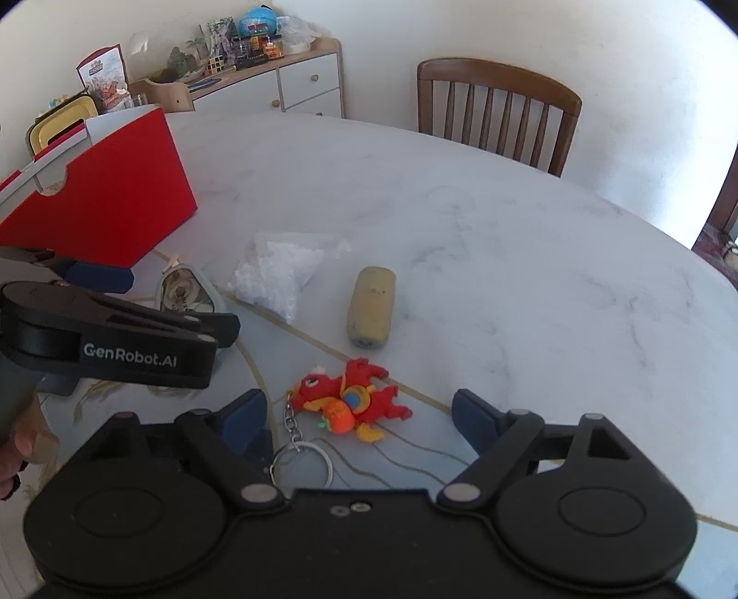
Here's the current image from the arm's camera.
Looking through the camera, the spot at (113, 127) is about 11 inches away.
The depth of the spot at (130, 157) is 8 inches.
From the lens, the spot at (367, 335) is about 7 inches away.
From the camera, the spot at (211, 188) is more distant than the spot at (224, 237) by 2 inches.
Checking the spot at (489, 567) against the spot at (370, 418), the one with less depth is the spot at (489, 567).
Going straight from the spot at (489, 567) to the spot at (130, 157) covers 12 inches.
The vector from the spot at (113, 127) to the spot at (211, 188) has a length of 6 inches.
